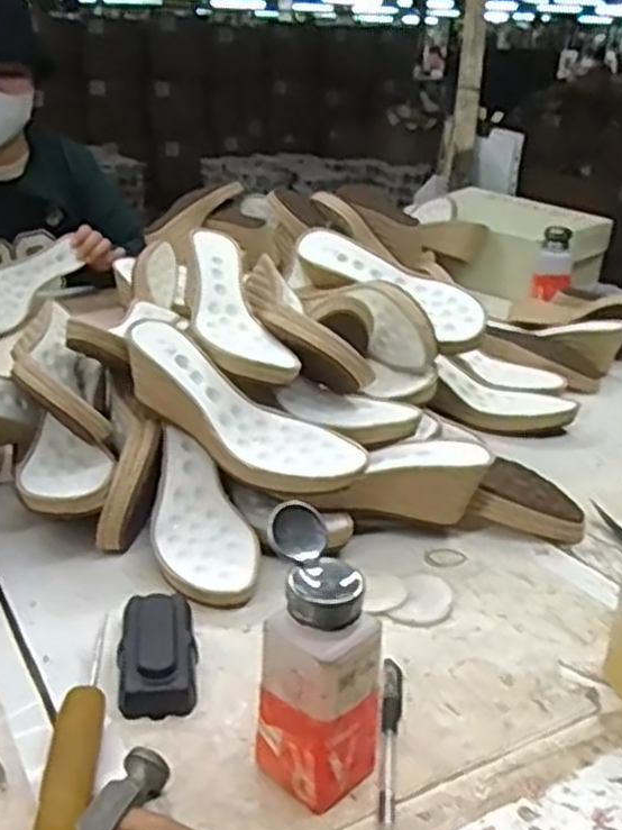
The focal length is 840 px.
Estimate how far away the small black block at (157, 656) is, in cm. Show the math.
Opposite edges: (156, 593), (156, 720)
Physical size ≈ 8.7 cm
Apparent size = 720 − 593 = 127 px
Depth = focal length × physical size / apparent size = 840 × 8.7 / 127 = 57.5 cm
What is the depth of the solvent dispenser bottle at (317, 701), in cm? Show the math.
Opposite edges: (332, 557), (312, 813)
Physical size ≈ 14.2 cm
Apparent size = √((332 − 312)² + (813 − 557)²) = 257 px
Depth = focal length × physical size / apparent size = 840 × 14.2 / 257 = 46.4 cm
